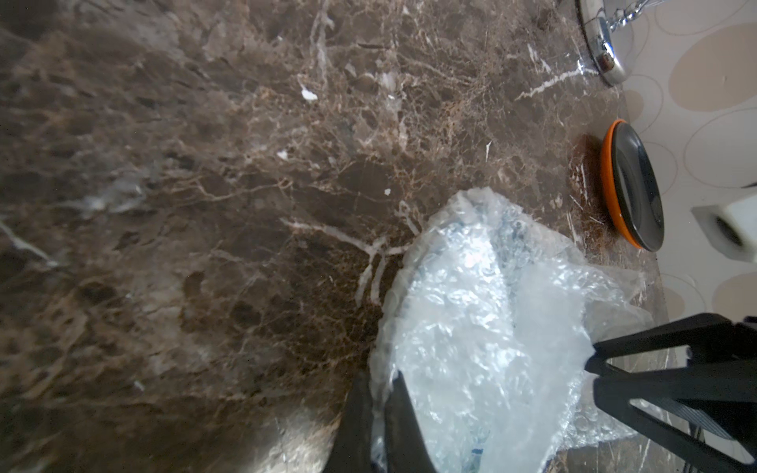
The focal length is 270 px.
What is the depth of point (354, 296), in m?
0.124
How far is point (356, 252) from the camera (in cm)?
12.7
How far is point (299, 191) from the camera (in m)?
0.115
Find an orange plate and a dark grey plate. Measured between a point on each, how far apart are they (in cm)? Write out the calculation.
Orange plate: at (607, 185), depth ≈ 29.2 cm
Dark grey plate: at (638, 193), depth ≈ 34.5 cm
Difference in the image plane ≈ 8.7 cm
Depth difference = 34.5 - 29.2 = 5.3 cm
Total distance = √(difference in the image plane² + depth difference²) = √(8.7² + 5.3²) = 10.2 cm
